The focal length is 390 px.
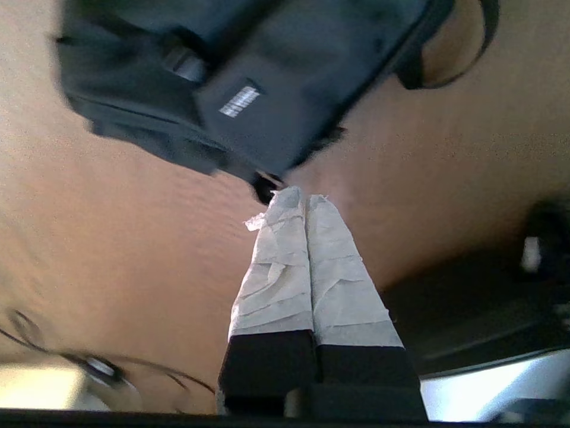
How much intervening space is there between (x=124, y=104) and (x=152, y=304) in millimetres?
438

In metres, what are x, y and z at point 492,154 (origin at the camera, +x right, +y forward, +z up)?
(0.266, 0.508, 0.077)

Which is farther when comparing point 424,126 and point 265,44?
point 424,126

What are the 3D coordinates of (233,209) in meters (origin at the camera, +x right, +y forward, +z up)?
(-0.078, 0.565, 0.007)

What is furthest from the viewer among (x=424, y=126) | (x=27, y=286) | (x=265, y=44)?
(x=27, y=286)

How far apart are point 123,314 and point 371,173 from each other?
0.532 metres

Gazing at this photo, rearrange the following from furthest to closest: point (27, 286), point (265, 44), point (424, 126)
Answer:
point (27, 286)
point (424, 126)
point (265, 44)

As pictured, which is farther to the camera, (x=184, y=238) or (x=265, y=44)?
(x=184, y=238)

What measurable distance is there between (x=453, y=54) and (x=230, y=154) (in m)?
0.271

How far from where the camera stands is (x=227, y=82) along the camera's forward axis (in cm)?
34.9

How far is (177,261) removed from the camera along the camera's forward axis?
63.1cm

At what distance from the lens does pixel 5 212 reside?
0.570m

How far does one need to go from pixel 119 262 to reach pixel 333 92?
46.2cm

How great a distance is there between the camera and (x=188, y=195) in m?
0.548

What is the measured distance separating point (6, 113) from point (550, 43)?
0.643 m

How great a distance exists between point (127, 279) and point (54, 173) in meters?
0.225

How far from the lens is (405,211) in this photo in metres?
0.564

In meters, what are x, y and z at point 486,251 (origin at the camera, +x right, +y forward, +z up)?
(0.307, 0.603, -0.057)

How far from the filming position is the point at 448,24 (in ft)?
1.354

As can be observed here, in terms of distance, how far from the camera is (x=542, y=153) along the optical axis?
0.507 metres

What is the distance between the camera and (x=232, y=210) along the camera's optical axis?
0.566 metres

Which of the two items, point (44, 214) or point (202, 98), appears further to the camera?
point (44, 214)

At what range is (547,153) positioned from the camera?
507 millimetres
